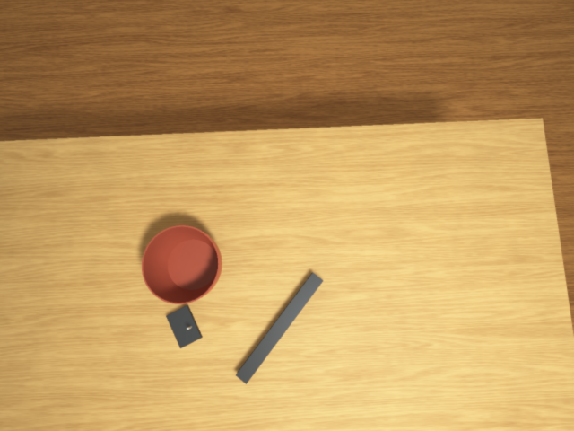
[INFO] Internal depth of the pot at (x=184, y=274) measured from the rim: 87 millimetres
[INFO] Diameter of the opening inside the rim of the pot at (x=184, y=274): 149 millimetres
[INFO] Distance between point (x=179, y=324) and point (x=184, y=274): 106 millimetres
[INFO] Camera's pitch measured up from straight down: 8°
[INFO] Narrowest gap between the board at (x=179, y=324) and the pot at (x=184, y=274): 23 millimetres
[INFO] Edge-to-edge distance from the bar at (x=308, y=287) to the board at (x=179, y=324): 104 millimetres
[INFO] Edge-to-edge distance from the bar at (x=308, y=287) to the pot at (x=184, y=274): 148 millimetres
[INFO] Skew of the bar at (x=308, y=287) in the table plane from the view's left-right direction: 52°
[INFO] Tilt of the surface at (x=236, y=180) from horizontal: 0°
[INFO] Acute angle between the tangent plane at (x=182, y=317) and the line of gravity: 90°
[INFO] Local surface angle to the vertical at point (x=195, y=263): 90°
